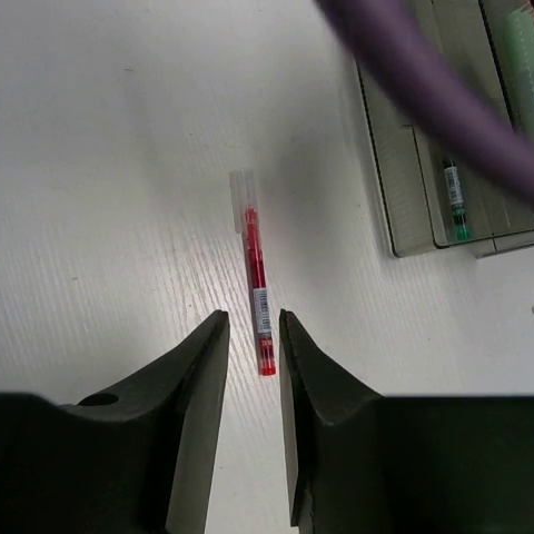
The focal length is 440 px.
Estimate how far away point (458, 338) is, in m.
0.349
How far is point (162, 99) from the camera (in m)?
0.298
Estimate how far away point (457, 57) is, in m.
0.359
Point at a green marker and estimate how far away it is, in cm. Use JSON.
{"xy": [463, 233], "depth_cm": 35.4}
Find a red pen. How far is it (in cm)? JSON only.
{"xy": [240, 178], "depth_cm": 30.8}
